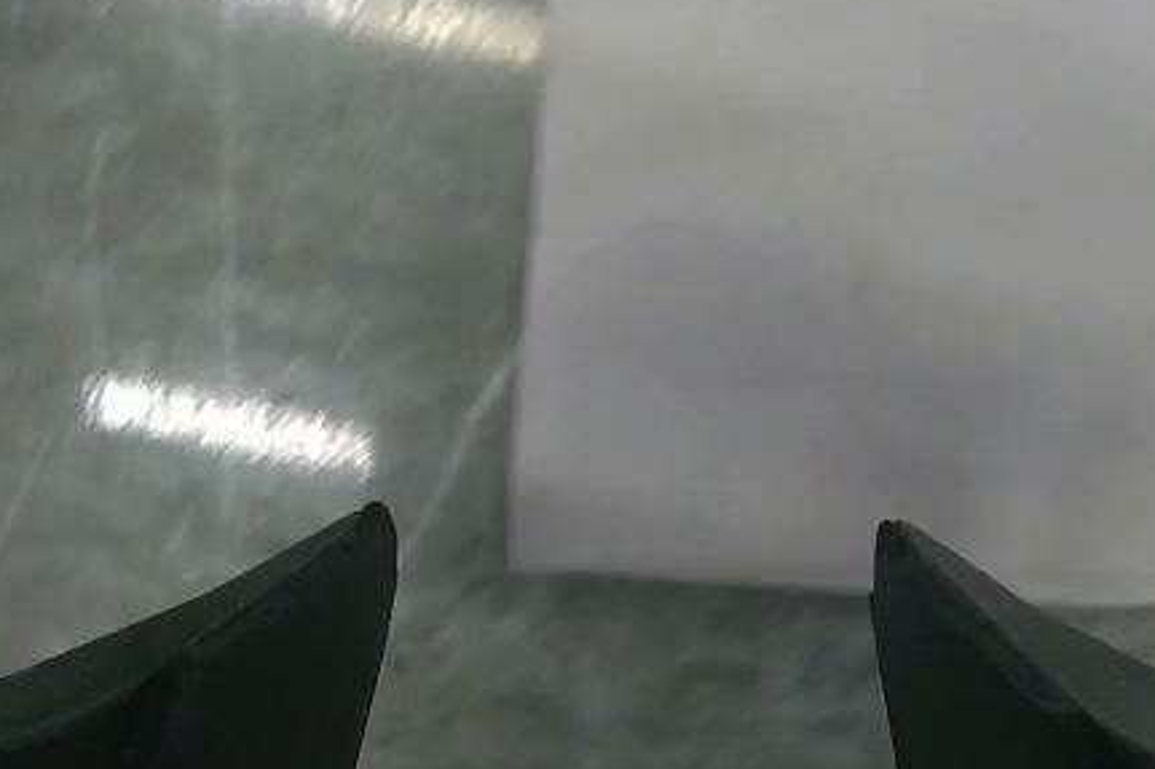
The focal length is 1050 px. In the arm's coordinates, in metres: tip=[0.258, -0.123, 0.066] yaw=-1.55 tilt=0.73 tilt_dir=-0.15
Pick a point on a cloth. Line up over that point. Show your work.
Cloth: pixel (1035, 183)
Going straight down, the gripper lands at: (602, 467)
Gap right in the picture ≈ 0.081 m
Gap up in the picture ≈ 0.054 m
Picture right, in the arm's axes = (cos(yaw), sin(yaw)) = (cos(-1.55), sin(-1.55)) = (0.021, -1.000)
Picture up, in the arm's axes = (-sin(yaw), cos(yaw)) = (1.000, 0.021)
Move = gap right * picture right + gap up * picture up = 0.081 * (0.021, -1.000) + 0.054 * (1.000, 0.021) = (0.056, -0.080) m
Goal = tip + move = (0.258, -0.123) + (0.056, -0.080) = (0.314, -0.203) m
Distance to move = sqrt(0.056^2 + (-0.080)^2) = 0.098 m
Lined up before moving (within 0.02 m)? 0.098 >= 0.02, so no
